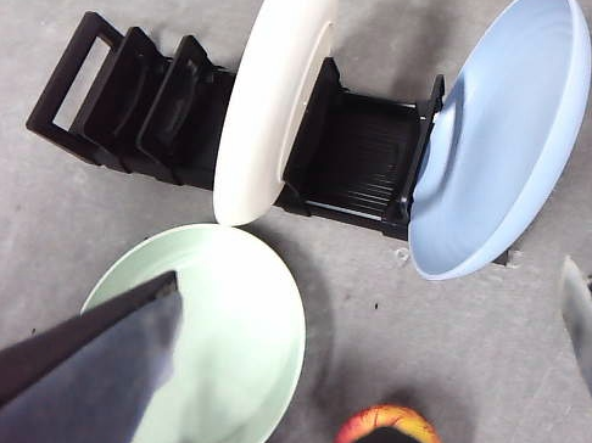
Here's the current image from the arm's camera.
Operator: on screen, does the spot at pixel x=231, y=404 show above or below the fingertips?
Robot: below
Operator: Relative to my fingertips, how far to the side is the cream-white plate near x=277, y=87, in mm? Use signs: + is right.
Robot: -54
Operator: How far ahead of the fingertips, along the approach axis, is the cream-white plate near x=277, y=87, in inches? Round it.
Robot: 7
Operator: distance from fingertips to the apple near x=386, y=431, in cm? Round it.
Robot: 24
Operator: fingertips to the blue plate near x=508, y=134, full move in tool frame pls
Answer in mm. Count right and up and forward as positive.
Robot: (87, -29, 231)
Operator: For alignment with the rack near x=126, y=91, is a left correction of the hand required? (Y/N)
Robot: Y
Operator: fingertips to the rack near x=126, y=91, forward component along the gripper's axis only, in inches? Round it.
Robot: 14
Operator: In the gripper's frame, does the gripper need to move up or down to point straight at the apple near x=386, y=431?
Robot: down
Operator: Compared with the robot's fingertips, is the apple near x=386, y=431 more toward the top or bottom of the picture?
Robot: bottom
